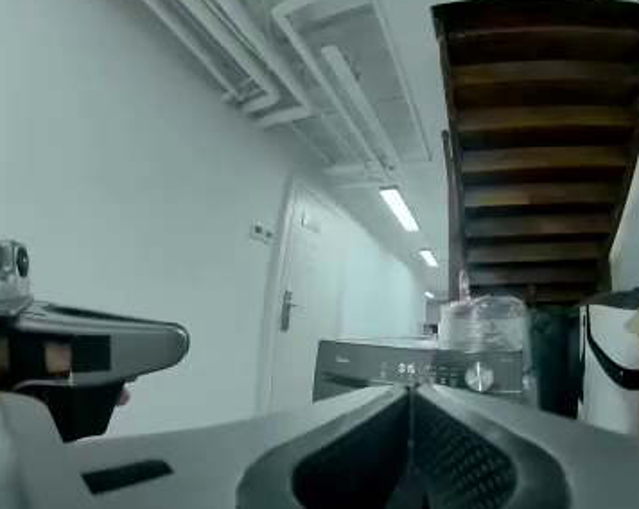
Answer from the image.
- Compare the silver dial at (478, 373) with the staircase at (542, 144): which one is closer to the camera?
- The silver dial.
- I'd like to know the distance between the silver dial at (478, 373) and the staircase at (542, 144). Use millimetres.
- 1631mm.
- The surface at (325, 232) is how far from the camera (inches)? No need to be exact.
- 107in.
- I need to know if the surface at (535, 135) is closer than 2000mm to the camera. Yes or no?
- Yes.
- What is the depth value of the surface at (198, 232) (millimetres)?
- 1620mm.
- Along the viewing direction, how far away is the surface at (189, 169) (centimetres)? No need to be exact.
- 157cm.
